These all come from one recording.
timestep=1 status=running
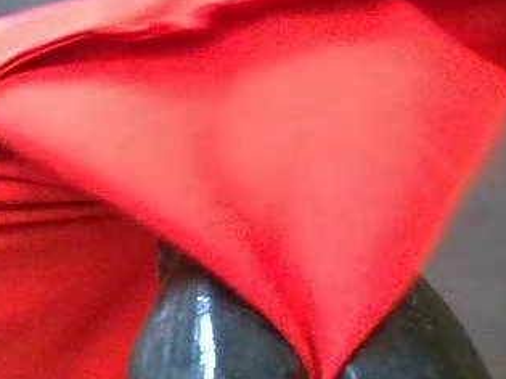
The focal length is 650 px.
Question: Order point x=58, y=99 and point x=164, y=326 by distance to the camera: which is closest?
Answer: point x=164, y=326

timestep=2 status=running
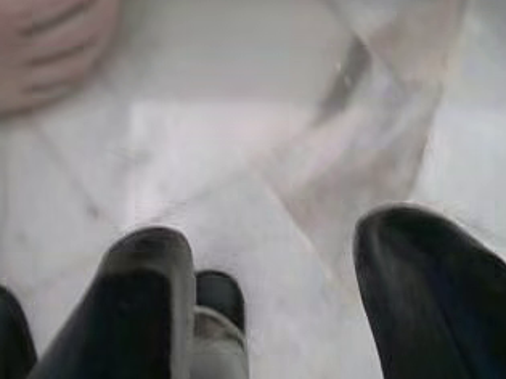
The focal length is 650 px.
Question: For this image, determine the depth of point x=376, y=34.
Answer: 27 in

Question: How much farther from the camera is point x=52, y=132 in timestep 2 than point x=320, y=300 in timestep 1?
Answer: 24 in

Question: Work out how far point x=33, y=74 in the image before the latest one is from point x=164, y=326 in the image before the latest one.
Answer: 2 in

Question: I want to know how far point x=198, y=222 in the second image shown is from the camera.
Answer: 26 in

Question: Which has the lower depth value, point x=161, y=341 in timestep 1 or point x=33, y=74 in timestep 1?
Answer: point x=161, y=341 in timestep 1

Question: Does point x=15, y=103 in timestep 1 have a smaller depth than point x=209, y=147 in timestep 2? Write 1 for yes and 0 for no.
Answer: 1

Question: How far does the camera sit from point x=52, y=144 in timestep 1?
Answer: 3 in

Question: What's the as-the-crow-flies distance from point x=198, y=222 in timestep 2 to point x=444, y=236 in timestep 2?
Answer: 23 in

